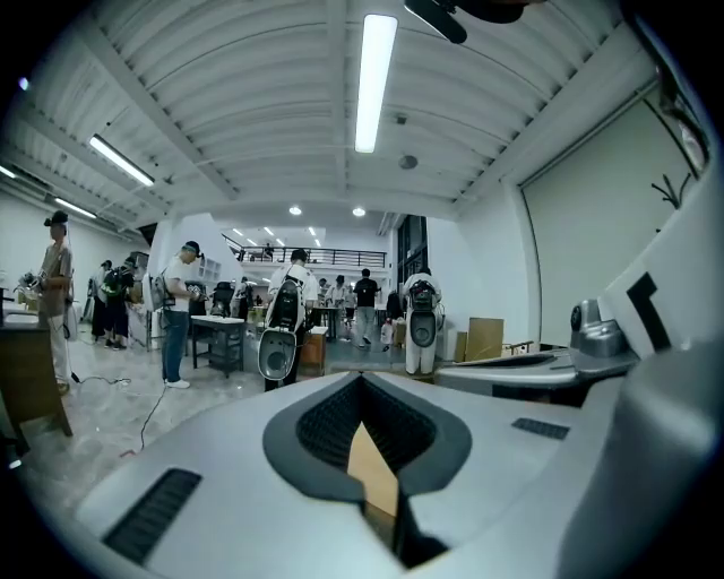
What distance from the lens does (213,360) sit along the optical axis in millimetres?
1968

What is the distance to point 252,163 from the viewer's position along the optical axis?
5.864 feet

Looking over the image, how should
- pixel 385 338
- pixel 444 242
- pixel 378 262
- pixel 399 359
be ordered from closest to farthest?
pixel 399 359, pixel 444 242, pixel 385 338, pixel 378 262

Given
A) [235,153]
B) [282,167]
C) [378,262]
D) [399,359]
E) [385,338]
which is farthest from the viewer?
[378,262]

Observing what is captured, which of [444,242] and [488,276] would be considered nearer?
[488,276]

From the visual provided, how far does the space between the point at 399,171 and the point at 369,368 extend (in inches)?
107.79

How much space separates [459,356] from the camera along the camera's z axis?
227.9cm

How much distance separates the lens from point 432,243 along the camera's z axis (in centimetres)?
353.8

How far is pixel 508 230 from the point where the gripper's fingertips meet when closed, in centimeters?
238.5

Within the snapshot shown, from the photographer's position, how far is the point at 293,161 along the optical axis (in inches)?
73.02

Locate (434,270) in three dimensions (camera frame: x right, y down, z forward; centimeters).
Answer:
(158.5, -37.5, 341.5)

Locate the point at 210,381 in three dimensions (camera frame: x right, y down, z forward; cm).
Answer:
(-185.8, 116.9, 158.3)

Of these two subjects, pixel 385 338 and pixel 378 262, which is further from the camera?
pixel 378 262

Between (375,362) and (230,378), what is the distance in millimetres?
2065

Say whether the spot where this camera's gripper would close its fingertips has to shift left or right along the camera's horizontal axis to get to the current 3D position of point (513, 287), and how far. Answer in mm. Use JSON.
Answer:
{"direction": "right", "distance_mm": 1703}

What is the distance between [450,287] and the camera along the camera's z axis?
111.07 inches

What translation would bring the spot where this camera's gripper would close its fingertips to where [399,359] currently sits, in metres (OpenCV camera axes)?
(0.650, 1.098, 2.524)

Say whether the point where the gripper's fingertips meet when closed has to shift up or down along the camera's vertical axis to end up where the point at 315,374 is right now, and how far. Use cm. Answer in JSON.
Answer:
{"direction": "down", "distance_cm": 102.5}

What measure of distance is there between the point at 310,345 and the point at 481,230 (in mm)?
2752

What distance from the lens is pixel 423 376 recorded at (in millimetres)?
2051

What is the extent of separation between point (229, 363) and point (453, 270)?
379.3 centimetres

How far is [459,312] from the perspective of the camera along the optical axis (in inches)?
99.06

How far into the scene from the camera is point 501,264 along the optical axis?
1709 mm

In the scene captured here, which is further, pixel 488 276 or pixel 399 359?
pixel 399 359

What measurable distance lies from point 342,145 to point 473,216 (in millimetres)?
2087

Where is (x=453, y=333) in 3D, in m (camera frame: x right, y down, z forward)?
(1.486, 0.708, 2.479)

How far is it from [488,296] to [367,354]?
6.782 ft
